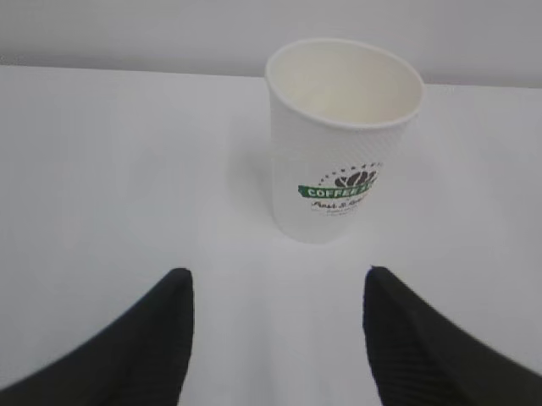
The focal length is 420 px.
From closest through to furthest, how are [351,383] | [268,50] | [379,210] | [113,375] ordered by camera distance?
[113,375] → [351,383] → [379,210] → [268,50]

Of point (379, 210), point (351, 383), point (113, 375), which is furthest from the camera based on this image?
point (379, 210)

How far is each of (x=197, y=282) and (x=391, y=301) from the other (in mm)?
181

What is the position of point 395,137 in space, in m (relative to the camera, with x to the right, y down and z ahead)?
(0.063, -0.026, 0.212)

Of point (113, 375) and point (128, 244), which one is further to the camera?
point (128, 244)

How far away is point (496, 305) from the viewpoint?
0.267 m

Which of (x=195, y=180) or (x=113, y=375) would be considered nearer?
(x=113, y=375)

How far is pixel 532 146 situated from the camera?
387 mm

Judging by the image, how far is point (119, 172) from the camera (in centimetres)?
32.0

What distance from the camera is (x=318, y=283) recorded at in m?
0.267

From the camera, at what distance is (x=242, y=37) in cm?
42.4

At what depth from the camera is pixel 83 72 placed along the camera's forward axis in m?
0.410

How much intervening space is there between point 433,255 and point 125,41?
34.8 cm

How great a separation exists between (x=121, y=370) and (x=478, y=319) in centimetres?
24.7

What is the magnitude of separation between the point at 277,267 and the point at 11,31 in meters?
0.353

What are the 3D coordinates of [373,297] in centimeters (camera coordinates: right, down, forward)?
(2.7, 2.9, 11.1)

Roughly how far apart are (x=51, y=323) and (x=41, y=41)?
305 millimetres

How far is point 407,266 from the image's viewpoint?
283mm

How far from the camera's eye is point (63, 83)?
0.394 metres

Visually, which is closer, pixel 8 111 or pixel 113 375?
pixel 113 375

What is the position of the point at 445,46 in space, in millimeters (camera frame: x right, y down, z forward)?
(185, -151, 446)

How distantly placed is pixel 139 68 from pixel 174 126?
123 mm

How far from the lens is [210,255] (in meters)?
0.275
